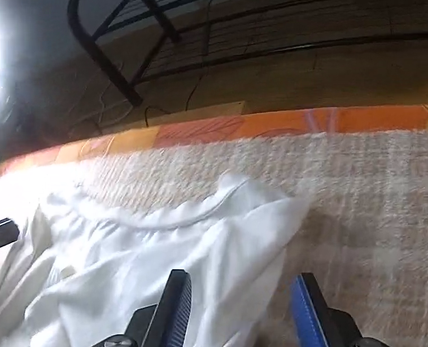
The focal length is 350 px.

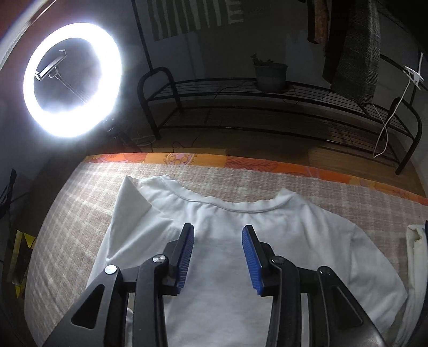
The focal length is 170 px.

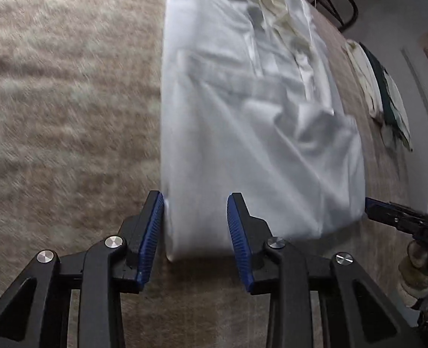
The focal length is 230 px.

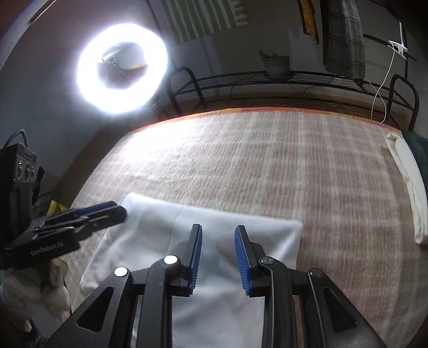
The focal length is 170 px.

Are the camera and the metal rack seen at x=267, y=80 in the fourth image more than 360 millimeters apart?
Yes.

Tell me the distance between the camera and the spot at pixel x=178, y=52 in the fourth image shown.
995 millimeters.

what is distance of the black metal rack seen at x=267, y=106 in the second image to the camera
877 millimeters.

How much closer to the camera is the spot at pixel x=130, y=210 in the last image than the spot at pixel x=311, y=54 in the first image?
519 millimeters.

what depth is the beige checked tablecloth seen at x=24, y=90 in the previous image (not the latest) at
89 millimeters.

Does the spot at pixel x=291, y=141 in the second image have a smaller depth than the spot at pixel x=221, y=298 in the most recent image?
No.

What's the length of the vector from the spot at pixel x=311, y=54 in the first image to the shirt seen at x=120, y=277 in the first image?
696 millimeters.

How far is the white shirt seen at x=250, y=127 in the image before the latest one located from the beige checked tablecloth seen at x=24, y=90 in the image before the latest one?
149 millimeters.

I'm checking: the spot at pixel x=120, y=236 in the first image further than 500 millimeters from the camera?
No.

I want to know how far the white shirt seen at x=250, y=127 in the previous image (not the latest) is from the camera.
163 millimeters.

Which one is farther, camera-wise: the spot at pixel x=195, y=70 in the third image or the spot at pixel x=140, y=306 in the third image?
The spot at pixel x=195, y=70 in the third image.

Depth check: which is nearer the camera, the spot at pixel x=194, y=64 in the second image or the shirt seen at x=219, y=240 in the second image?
The shirt seen at x=219, y=240 in the second image.

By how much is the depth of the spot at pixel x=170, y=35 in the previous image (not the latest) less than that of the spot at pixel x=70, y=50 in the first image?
1473 millimeters.

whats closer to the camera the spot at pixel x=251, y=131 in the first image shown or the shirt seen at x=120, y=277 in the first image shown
The shirt seen at x=120, y=277 in the first image shown.

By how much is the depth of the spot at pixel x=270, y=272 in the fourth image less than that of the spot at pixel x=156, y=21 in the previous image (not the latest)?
73 millimeters.

